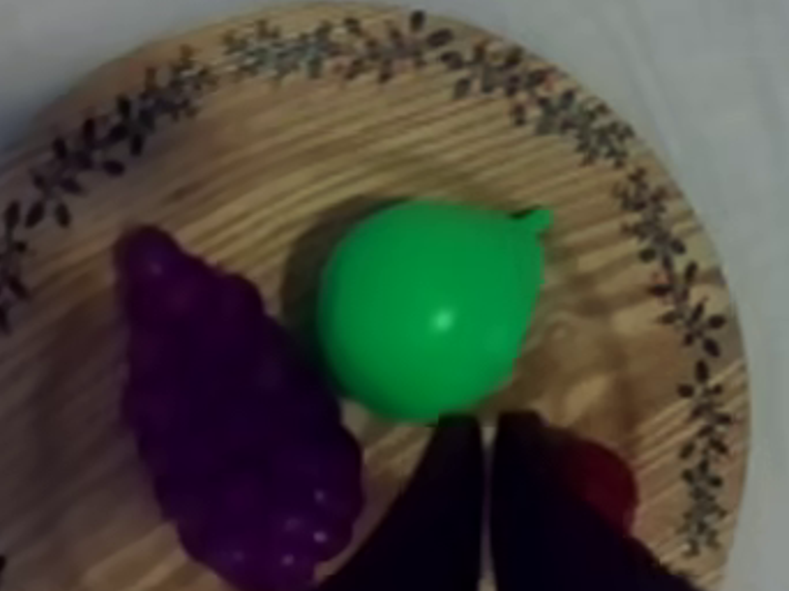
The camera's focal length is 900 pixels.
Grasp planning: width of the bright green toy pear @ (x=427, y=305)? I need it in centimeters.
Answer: Something like 7 centimeters.
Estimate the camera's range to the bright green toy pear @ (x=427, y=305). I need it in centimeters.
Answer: Somewhere near 27 centimeters.
